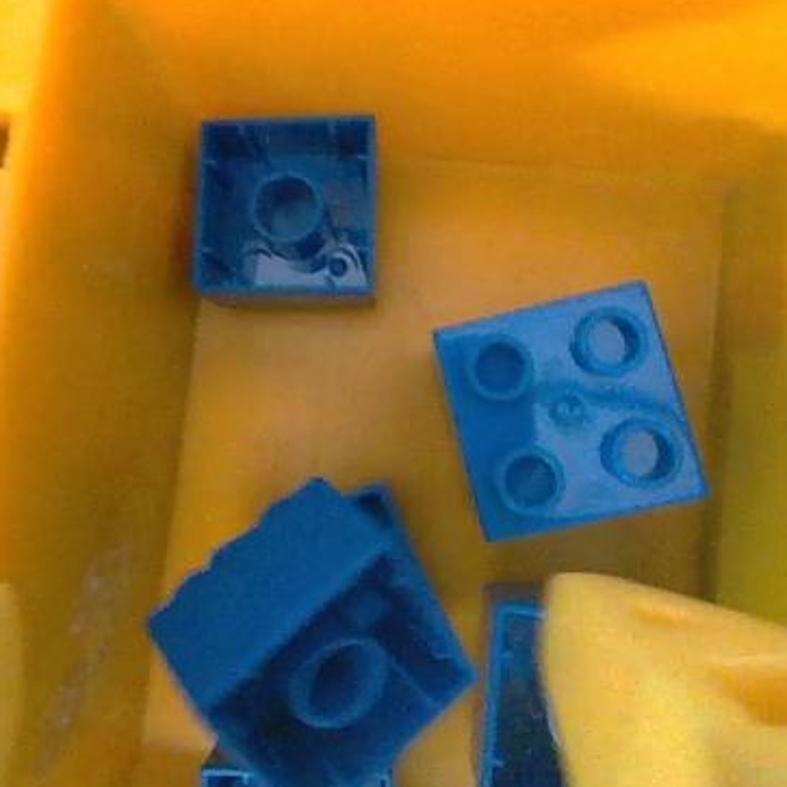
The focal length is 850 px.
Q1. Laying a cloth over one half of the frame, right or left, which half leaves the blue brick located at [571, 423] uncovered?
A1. left

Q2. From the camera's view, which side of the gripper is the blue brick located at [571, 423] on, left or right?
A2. right

